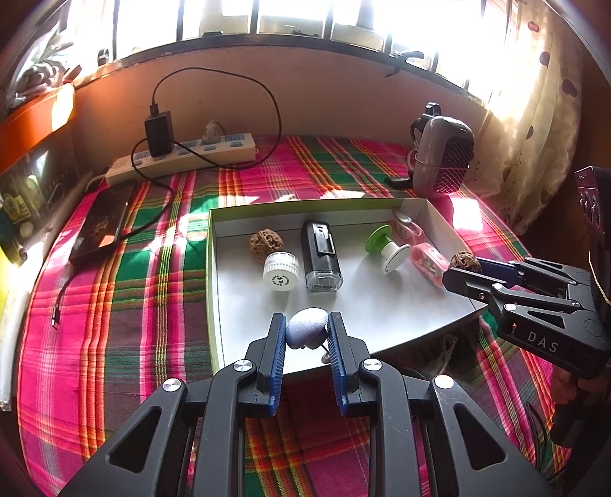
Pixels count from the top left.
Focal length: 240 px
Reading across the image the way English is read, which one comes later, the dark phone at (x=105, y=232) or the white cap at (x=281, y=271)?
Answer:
the white cap
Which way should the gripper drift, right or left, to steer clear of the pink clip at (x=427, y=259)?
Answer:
left
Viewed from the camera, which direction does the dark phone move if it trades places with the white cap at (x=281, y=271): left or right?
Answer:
right
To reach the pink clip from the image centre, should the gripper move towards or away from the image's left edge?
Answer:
away from
